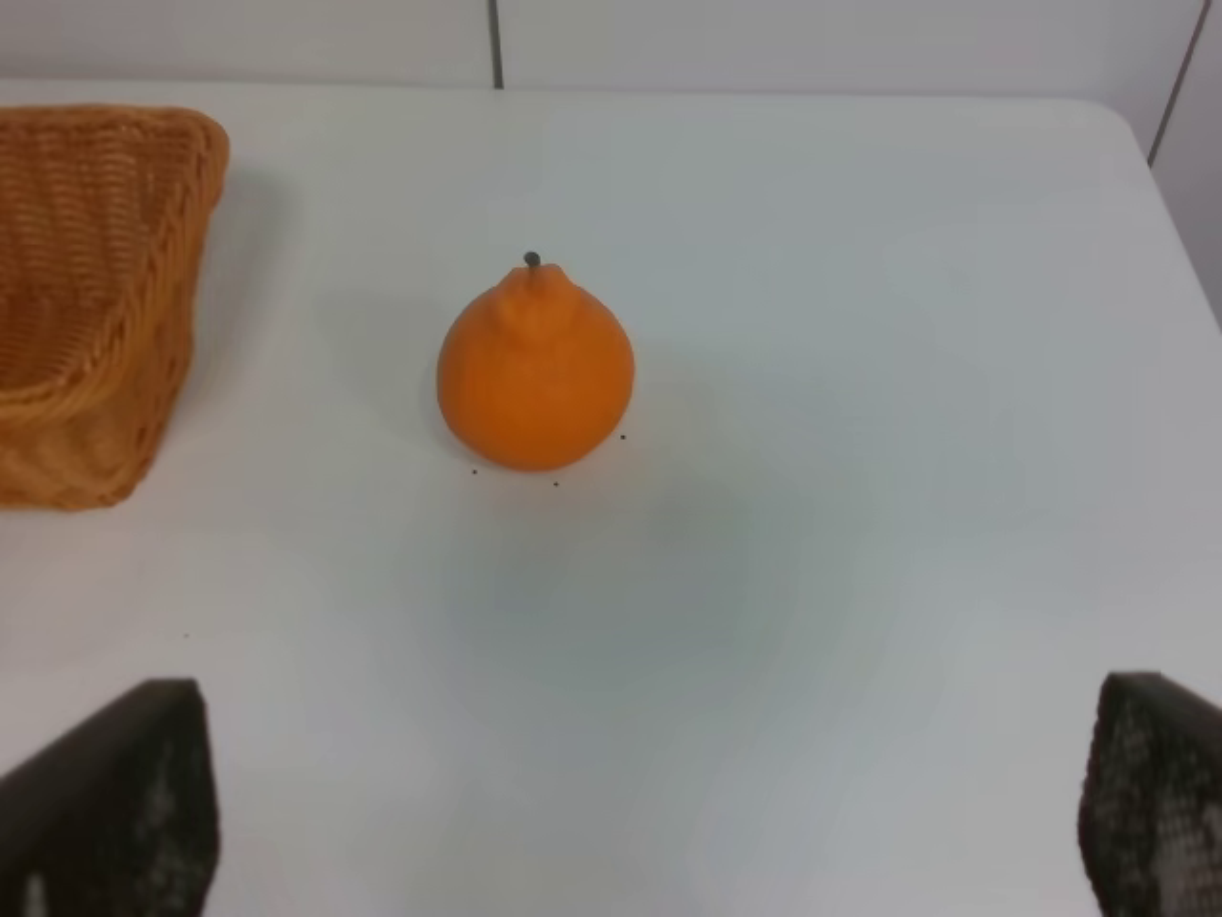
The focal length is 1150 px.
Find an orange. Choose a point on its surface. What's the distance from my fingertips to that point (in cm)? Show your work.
Where the fingertips would meet: pixel (651, 761), depth ≈ 12.0 cm
Orange: pixel (537, 369), depth ≈ 45.0 cm
Ahead = object depth − fingertip depth = 45.0 − 12.0 = 33.0 cm
Right of the fingertips ≈ -3.2 cm
Down from the fingertips ≈ -6.8 cm
Straight-line distance = √(ahead² + right² + down²) = √(33.0² + (-3.2)² + (-6.8)²) = 33.8 cm
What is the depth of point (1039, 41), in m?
0.643
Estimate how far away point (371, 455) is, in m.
0.504
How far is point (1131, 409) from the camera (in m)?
0.491
